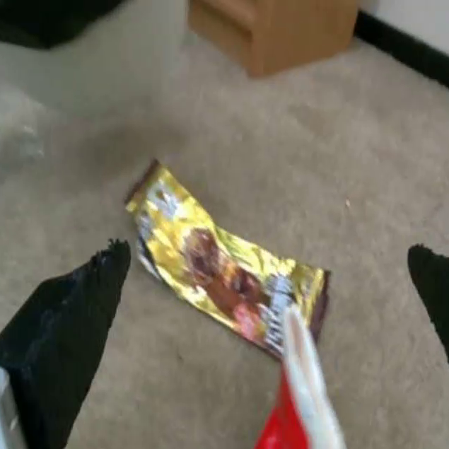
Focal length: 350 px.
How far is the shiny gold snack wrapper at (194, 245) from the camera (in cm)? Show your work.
Real size ≈ 20.0 cm
Edges: (127, 202), (320, 327)
Apparent size = √((320 − 127)² + (327 − 202)²) = 230 px
Distance from the camera = focal length × real size ÷ apparent size = 350 × 20.0 ÷ 230 = 30.4 cm
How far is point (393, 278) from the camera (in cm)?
37.7
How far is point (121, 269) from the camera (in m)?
0.115
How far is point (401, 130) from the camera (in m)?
0.592
